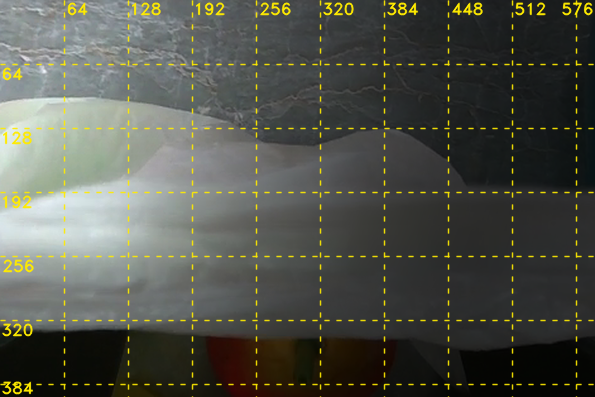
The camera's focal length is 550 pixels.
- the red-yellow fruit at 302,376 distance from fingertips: 3.1cm
